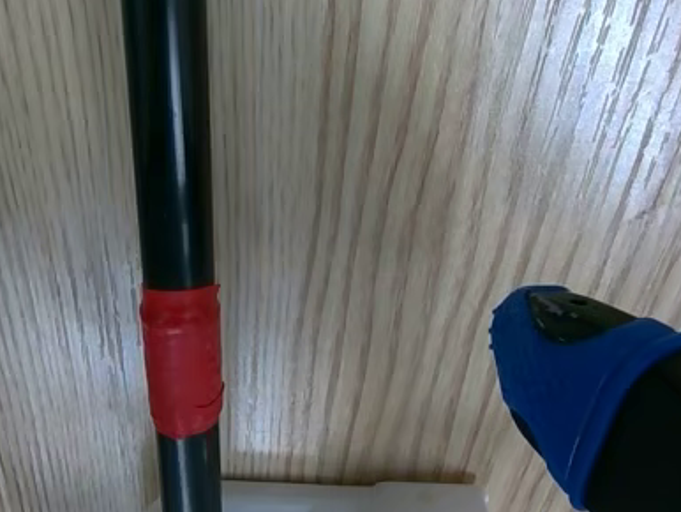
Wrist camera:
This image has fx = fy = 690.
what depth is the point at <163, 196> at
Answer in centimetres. 10.1 cm or so.
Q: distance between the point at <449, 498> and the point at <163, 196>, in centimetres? Best guess: 10.6 cm.
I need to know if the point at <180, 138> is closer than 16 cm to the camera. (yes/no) yes
